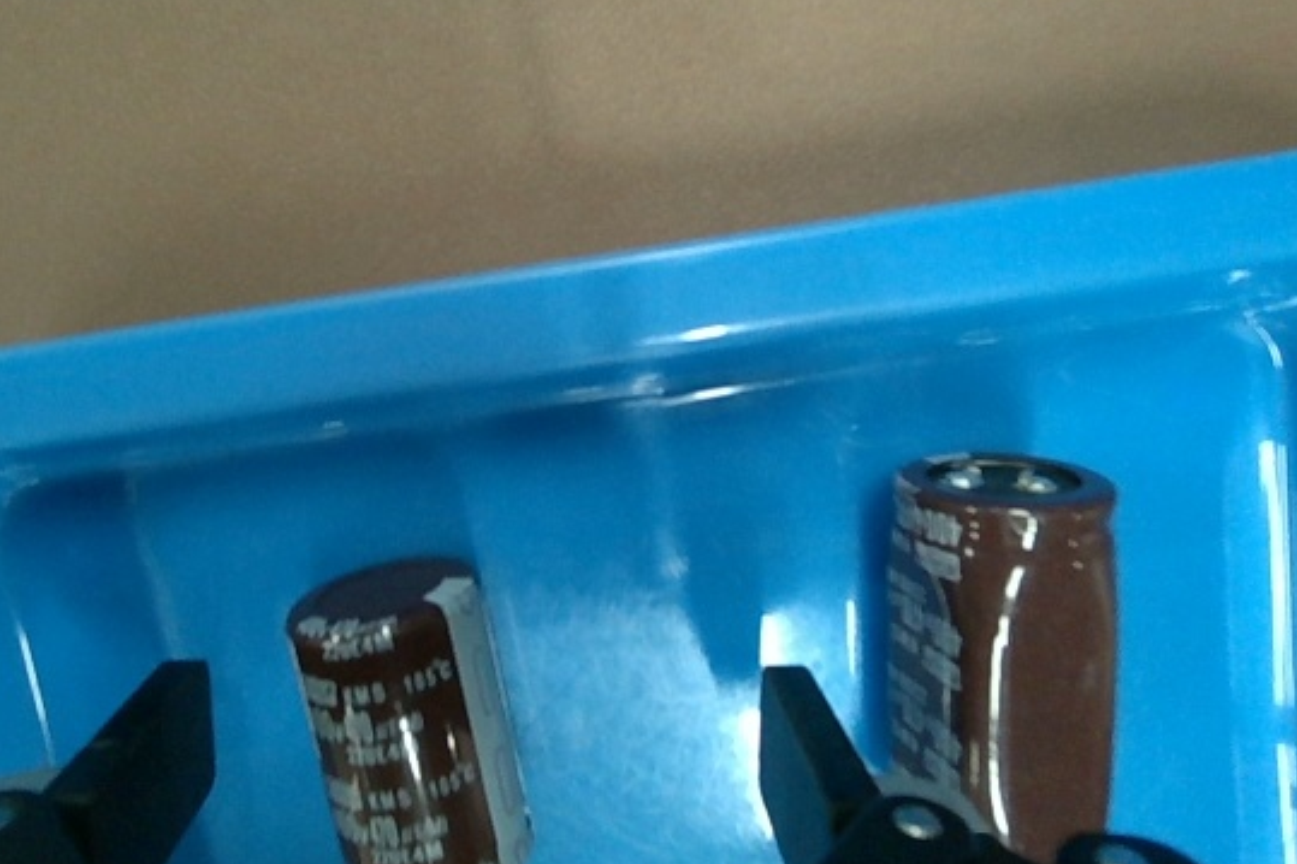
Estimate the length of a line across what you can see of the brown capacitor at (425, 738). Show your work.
True size ≈ 2.9 cm
Opposite edges: (320, 764), (510, 718)
Apparent size = √((510 - 320)² + (764 - 718)²) = 195 px
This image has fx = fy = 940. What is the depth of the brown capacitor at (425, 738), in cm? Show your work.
Depth = focal length × true size / apparent size = 940 × 2.9 / 195 = 14.0 cm
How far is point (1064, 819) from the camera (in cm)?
13.4
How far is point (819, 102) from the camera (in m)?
0.146
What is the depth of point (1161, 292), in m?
0.130
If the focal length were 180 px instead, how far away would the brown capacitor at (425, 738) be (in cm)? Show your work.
Depth = focal length × true size / apparent size = 180 × 2.9 / 195 = 2.7 cm
